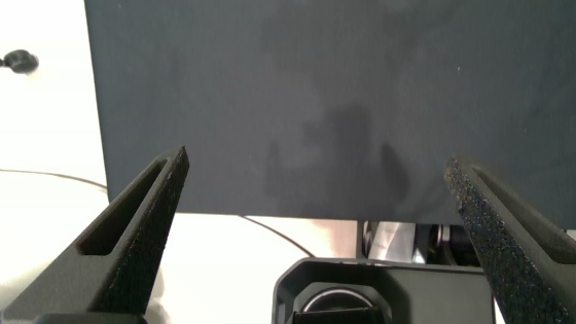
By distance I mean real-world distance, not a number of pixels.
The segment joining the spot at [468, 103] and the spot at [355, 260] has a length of 19.9cm.
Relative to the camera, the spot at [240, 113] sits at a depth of 32.1cm.
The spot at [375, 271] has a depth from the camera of 36.4cm.
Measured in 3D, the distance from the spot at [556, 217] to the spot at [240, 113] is 30.4cm.
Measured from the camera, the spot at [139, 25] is 31.9cm away.
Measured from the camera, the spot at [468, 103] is 28.9cm away.
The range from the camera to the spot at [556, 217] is 29.5cm.
